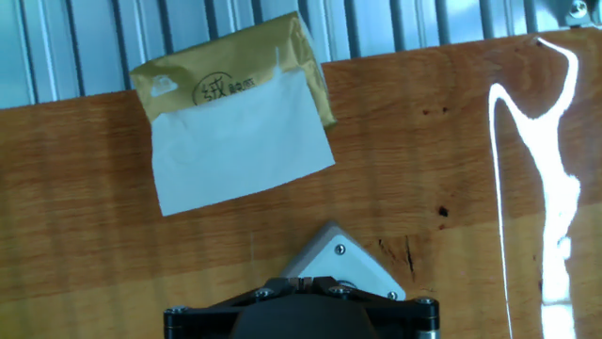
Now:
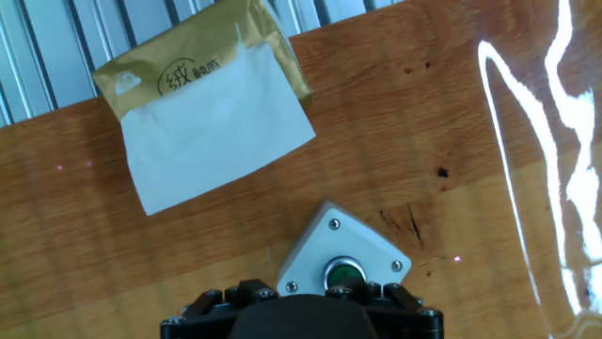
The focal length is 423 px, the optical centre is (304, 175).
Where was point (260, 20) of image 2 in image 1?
[299, 47]
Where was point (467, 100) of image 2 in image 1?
[475, 147]
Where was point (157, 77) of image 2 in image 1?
[193, 86]
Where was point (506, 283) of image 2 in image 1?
[486, 324]
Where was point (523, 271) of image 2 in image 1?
[503, 314]
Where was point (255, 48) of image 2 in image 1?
[290, 73]
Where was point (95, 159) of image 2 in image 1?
[114, 150]
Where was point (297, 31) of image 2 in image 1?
[328, 58]
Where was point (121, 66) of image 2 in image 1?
[159, 69]
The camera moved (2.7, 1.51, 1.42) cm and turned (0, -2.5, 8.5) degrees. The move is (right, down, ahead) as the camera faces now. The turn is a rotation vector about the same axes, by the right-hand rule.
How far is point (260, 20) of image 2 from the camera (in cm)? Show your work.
Same point in image 1: (299, 47)
Lens distortion: small
With the camera's turn undone = (299, 47) rotated by (0, 2.5, -8.5) degrees = (299, 48)
Parallax in x = 299 − 260 = 39 px
Pixels from centre = 299 − 304 = -5 px
Depth = (focal length × move right − pixels from centre × move ahead) / parallax = (423 × 2.7 − (-5) × 1.42) / 39 = (1142.1 − (-7.1)) / 39 = 1149.2 / 39 = 29.5 cm
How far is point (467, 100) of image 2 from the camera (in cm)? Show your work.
Same point in image 1: (475, 147)
Lens distortion: small
With the camera's turn undone = (475, 147) rotated by (0, 2.5, -8.5) degrees = (491, 120)
Parallax in x = 491 − 467 = 24 px
Pixels from centre = 491 − 304 = 187 px
Depth = (focal length × move right − pixels from centre × move ahead) / parallax = (423 × 2.7 − 187 × 1.42) / 24 = (1142.1 − 265.54) / 24 = 876.56 / 24 = 36.5 cm
